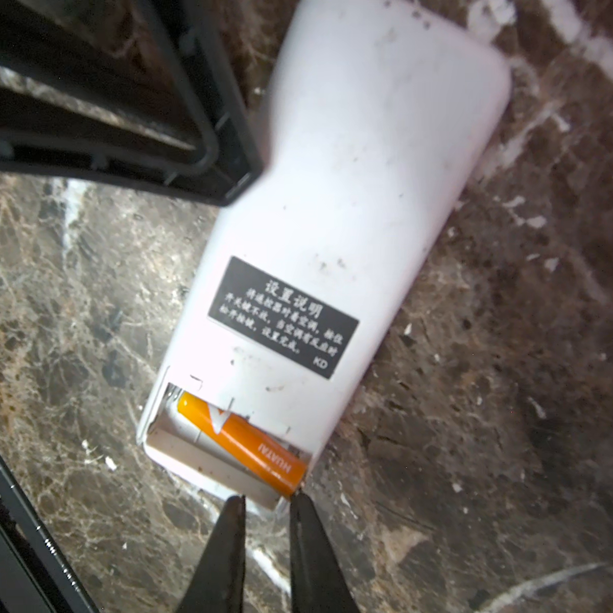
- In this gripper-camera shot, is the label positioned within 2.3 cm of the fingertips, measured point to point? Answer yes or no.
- No
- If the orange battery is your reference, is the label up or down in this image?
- Up
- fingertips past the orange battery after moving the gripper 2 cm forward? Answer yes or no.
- Yes
